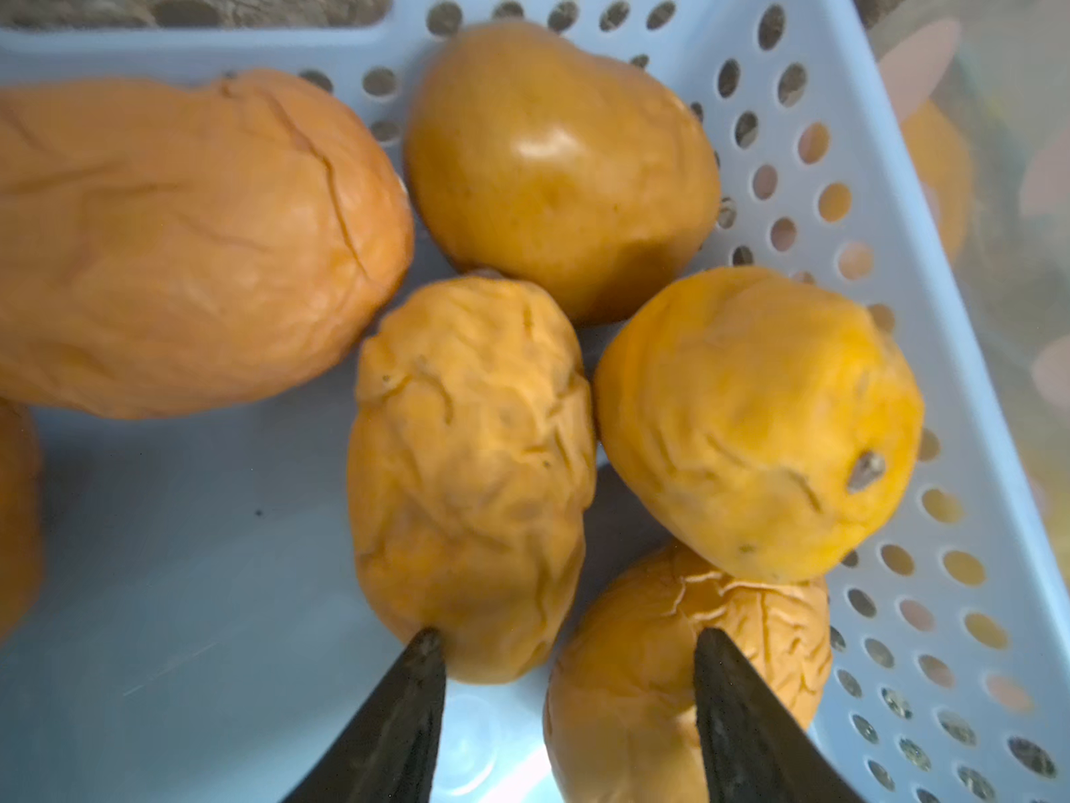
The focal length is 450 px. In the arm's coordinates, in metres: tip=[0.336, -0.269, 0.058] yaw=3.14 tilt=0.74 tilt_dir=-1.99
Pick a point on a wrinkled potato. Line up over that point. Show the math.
Wrinkled potato: pixel (474, 444)
Spot straight below the gripper: (566, 651)
Error right in the picture: about -0.022 m
Error up in the picture: about 0.040 m
Picture right, in the arm's axes = (cos(yaw), sin(yaw)) = (cos(3.14), sin(3.14)) = (-1.000, 0.002)
Picture up, in the arm's axes = (-sin(yaw), cos(yaw)) = (-0.002, -1.000)
Move = error right * picture right + error up * picture up = -0.022 * (-1.000, 0.002) + 0.040 * (-0.002, -1.000) = (0.022, -0.040) m
New position = tip + move = (0.336, -0.269) + (0.022, -0.040) = (0.358, -0.309) m
Distance to move = sqrt(0.022^2 + (-0.040)^2) = 0.046 m
Lined up to begin with (within 0.02 m)? 0.046 >= 0.02, so no
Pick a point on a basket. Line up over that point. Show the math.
Basket: pixel (202, 648)
Spot straight below the gripper: (566, 651)
Error right in the picture: about -0.078 m
Error up in the picture: about -0.003 m
Picture right, in the arm's axes = (cos(yaw), sin(yaw)) = (cos(3.14), sin(3.14)) = (-1.000, 0.002)
Picture up, in the arm's axes = (-sin(yaw), cos(yaw)) = (-0.002, -1.000)
Move = error right * picture right + error up * picture up = -0.078 * (-1.000, 0.002) + (-0.003) * (-0.002, -1.000) = (0.078, 0.003) m
New position = tip + move = (0.336, -0.269) + (0.078, 0.003) = (0.414, -0.266) m
Distance to move = sqrt(0.078^2 + 0.003^2) = 0.078 m
Lined up to begin with (within 0.02 m)? 0.078 >= 0.02, so no
